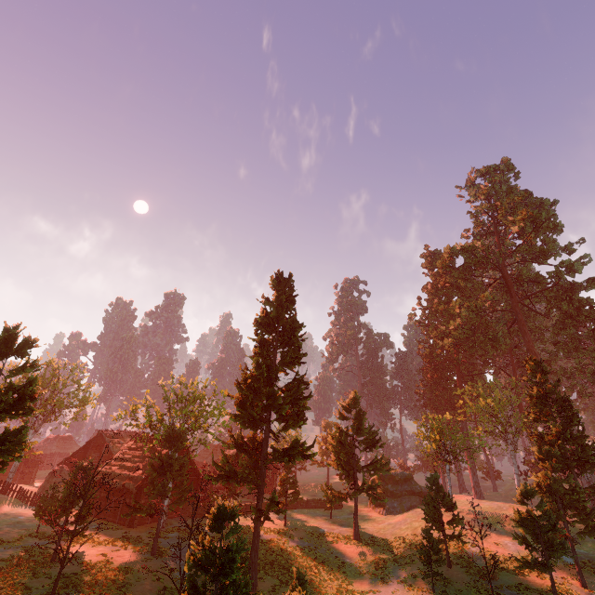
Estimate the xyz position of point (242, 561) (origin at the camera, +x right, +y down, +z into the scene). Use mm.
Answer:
(-3579, 17114, 19250)

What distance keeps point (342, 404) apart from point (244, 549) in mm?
22881

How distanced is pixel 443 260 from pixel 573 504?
35.4 meters

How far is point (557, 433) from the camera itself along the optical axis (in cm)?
2517

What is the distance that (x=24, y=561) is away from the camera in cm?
2006

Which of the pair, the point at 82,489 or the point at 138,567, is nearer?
the point at 138,567

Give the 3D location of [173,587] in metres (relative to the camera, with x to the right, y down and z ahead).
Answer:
(-8.02, 18.71, 19.22)

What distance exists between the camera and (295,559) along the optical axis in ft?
83.7

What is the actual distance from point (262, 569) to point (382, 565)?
10113 mm

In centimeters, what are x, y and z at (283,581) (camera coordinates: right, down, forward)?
(-107, 2112, 2212)

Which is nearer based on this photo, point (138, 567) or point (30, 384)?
point (30, 384)

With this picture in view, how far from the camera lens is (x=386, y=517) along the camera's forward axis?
3659 cm

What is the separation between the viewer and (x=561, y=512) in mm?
21297

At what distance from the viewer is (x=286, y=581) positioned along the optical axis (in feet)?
72.7

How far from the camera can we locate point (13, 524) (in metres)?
27.3

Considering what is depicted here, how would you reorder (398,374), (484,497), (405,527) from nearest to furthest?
(405,527)
(484,497)
(398,374)

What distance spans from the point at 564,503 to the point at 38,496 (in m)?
51.5

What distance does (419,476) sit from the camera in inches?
2968

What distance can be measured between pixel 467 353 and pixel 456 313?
11748 millimetres

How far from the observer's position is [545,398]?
27.2 metres

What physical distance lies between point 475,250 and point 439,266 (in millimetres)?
5631

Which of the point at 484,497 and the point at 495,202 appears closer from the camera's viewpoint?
the point at 484,497

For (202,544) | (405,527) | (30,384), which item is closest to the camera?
(202,544)
